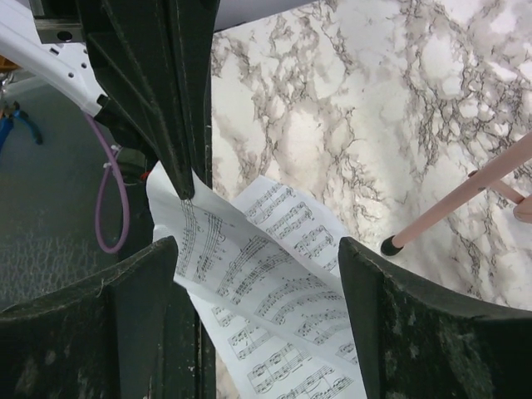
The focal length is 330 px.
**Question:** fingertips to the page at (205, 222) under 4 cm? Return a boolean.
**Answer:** True

